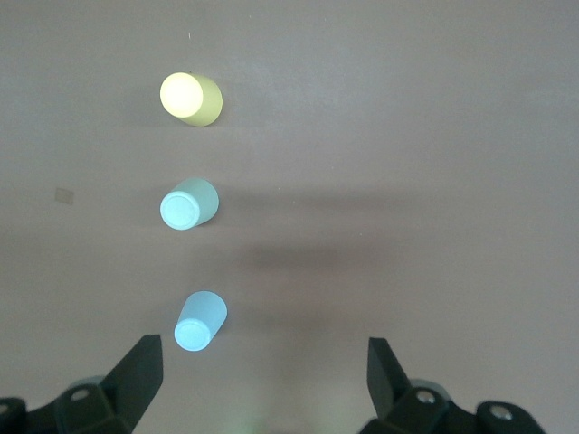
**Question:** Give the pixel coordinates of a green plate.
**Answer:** I can't answer that: there isn't a green plate in the photo.

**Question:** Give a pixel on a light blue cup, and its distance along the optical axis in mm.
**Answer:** [201, 322], 530 mm

